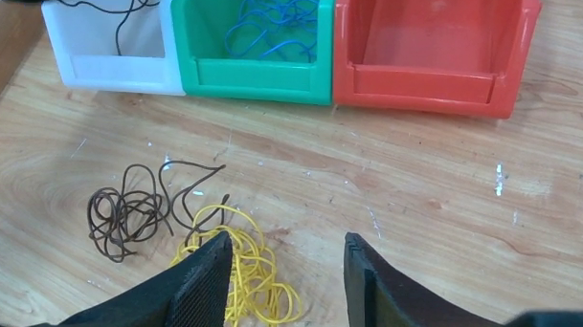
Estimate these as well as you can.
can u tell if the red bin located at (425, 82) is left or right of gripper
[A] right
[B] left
A
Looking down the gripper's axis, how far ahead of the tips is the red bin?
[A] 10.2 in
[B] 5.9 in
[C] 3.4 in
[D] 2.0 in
B
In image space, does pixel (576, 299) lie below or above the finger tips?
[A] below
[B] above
A
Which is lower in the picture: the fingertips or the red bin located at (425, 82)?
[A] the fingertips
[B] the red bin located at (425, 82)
A
